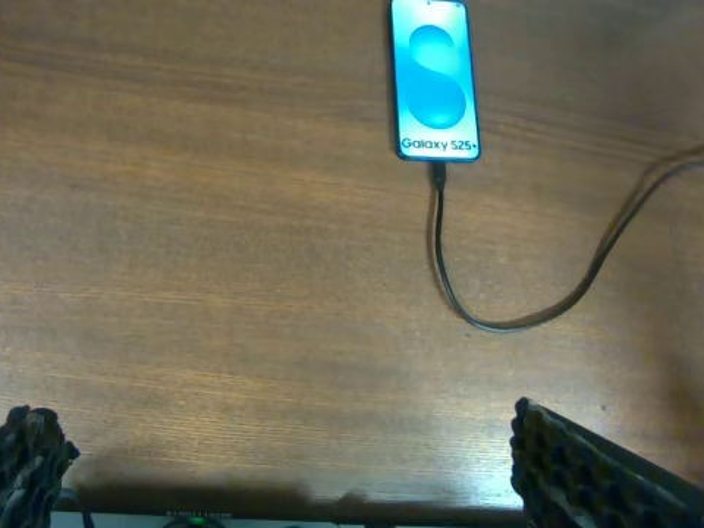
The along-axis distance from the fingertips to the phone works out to 39.4 cm.
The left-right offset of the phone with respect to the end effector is 12.7 cm right.
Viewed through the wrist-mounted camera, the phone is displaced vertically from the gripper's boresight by 4.6 cm up.
